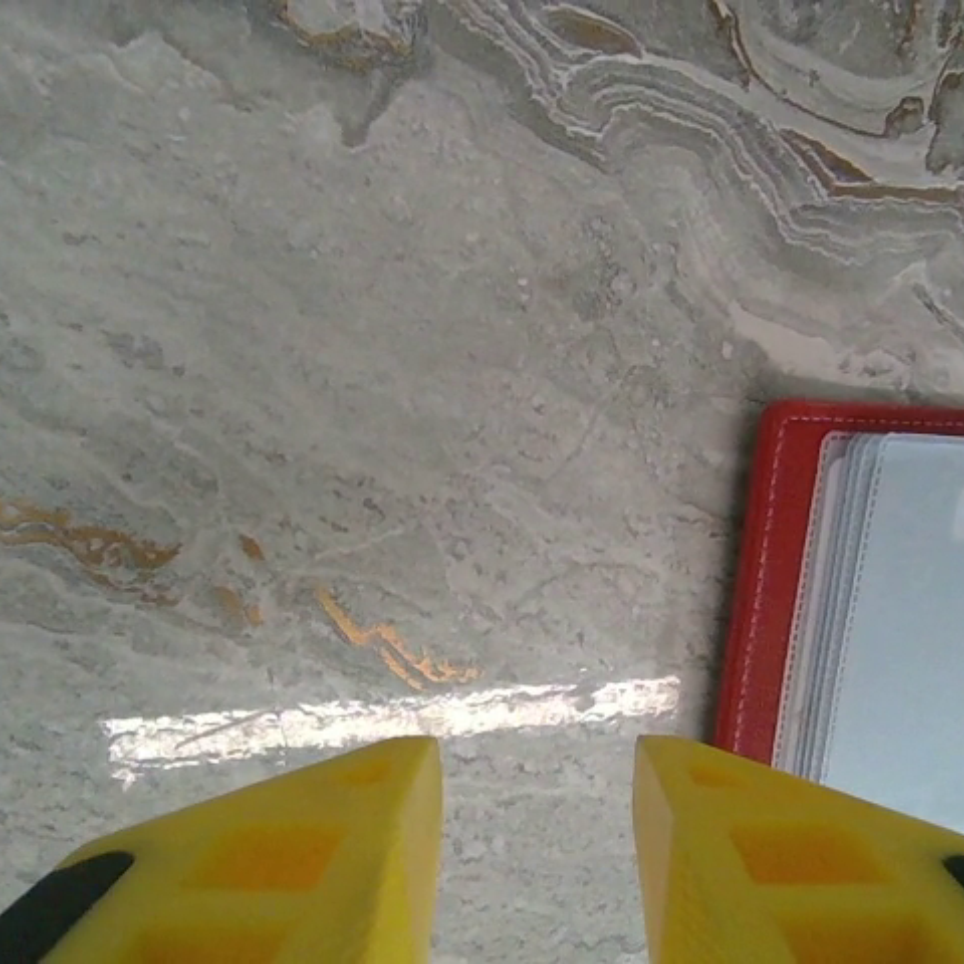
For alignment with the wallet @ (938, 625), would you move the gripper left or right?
Hmm, right.
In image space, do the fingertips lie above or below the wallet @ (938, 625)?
The fingertips appear below the wallet @ (938, 625) in the camera image.
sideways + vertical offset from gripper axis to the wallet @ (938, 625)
Move the gripper 3.2 in to the right and 0.9 in down.
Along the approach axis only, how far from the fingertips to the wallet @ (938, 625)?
About 2.5 in along the axis.
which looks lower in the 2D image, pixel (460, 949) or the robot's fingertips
In the 2D image, pixel (460, 949) appears lower than the robot's fingertips.
